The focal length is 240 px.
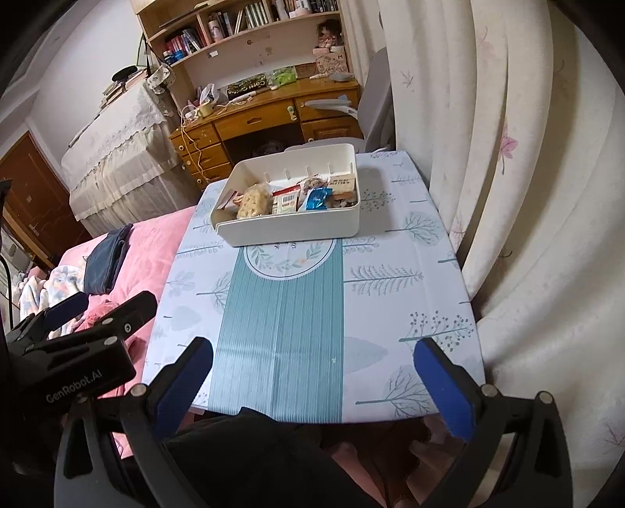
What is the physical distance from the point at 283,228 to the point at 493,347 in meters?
0.423

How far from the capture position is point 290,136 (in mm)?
1640

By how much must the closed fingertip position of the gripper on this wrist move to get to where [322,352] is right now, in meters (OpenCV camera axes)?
(0.013, 0.094, 0.232)

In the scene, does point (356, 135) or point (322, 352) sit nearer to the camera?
point (322, 352)

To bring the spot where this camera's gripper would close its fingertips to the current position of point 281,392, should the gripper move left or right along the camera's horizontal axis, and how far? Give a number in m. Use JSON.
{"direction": "left", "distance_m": 0.051}

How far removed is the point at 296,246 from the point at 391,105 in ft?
1.685

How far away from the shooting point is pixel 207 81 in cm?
123.5

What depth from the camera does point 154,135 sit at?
113.3 cm

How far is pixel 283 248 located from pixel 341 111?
1001 millimetres

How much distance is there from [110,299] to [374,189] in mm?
1069

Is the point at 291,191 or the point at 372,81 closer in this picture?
the point at 291,191

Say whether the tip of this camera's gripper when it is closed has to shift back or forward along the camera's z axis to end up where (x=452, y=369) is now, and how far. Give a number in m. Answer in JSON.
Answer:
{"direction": "back", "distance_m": 0.045}

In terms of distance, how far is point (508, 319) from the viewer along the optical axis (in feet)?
0.736

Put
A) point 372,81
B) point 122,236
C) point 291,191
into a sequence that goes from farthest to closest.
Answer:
point 122,236
point 372,81
point 291,191

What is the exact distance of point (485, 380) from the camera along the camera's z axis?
0.288 m

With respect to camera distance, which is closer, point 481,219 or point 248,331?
point 481,219

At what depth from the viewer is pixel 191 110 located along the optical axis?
119.9 cm

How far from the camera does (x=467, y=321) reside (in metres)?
0.333

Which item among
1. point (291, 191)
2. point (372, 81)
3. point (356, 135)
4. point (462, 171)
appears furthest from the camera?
point (356, 135)

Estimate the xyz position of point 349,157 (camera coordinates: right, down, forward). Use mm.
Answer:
(90, -280, 550)

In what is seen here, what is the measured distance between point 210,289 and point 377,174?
1.612ft

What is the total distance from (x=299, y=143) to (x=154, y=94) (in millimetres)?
1165

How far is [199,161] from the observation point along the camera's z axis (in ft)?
4.334

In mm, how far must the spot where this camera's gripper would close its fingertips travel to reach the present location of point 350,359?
246

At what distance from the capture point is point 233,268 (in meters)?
0.492

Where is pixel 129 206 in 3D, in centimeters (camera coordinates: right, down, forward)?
(-145.0, -49.5, 143.0)

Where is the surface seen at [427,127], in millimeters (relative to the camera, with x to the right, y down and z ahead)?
(277, -346, 461)
